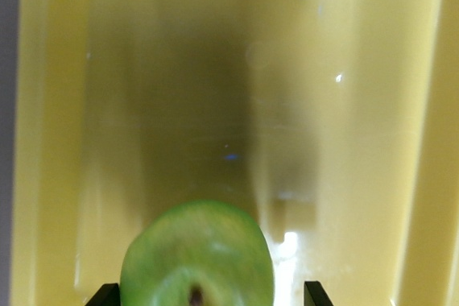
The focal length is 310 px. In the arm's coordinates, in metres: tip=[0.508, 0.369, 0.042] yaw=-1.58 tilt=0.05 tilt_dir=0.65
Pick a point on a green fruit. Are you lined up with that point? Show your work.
Green fruit: pixel (197, 277)
Spot straight below the gripper: (212, 287)
Offset right in the picture ≈ -0.003 m
Offset up in the picture ≈ 0.019 m
Picture right, in the arm's axes = (cos(yaw), sin(yaw)) = (cos(-1.58), sin(-1.58)) = (-0.009, -1.000)
Picture up, in the arm's axes = (-sin(yaw), cos(yaw)) = (1.000, -0.009)
Move = offset right · picture right + offset up · picture up = -0.003 · (-0.009, -1.000) + 0.019 · (1.000, -0.009) = (0.019, 0.003) m
Target = tip + move = (0.508, 0.369) + (0.019, 0.003) = (0.527, 0.372) m
Length of the move = √(0.019² + 0.003²) = 0.019 m
Lined up (within 0.02 m)? 0.019 < 0.02, so yes
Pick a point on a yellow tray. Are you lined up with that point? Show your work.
Yellow tray: pixel (317, 105)
Spot straight below the gripper: (212, 287)
Offset right in the picture ≈ 0.063 m
Offset up in the picture ≈ 0.100 m
Picture right, in the arm's axes = (cos(yaw), sin(yaw)) = (cos(-1.58), sin(-1.58)) = (-0.009, -1.000)
Picture up, in the arm's axes = (-sin(yaw), cos(yaw)) = (1.000, -0.009)
Move = offset right · picture right + offset up · picture up = 0.063 · (-0.009, -1.000) + 0.100 · (1.000, -0.009) = (0.099, -0.064) m
Target = tip + move = (0.508, 0.369) + (0.099, -0.064) = (0.607, 0.305) m
Length of the move = √(0.099² + (-0.064)²) = 0.118 m
Lined up (within 0.02 m)? 0.118 ≥ 0.02, so no
